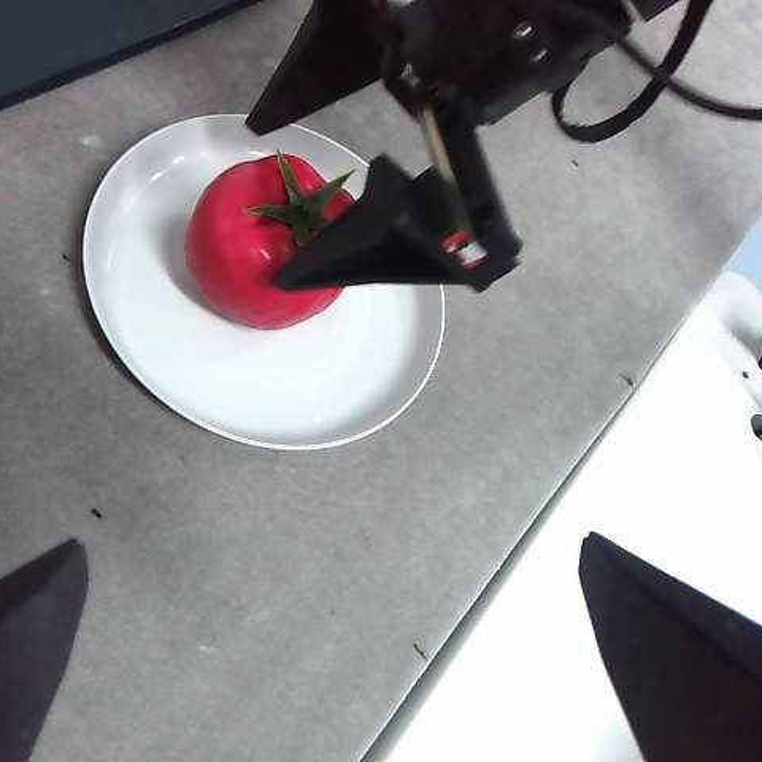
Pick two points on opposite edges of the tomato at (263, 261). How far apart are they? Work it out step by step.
Physical size ≈ 7.9 cm
Edges: (255, 326), (277, 156)
Apparent size = √((277 - 255)² + (326 - 156)²) = 171 px
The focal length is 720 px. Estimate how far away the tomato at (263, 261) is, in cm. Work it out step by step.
Distance = focal length × physical size / apparent size = 720 × 7.9 / 171 = 33.3 cm
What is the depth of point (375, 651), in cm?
33.0
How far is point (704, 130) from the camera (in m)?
0.579
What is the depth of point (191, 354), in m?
0.343
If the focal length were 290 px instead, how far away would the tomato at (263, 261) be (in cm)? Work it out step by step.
Distance = focal length × physical size / apparent size = 290 × 7.9 / 171 = 13.4 cm
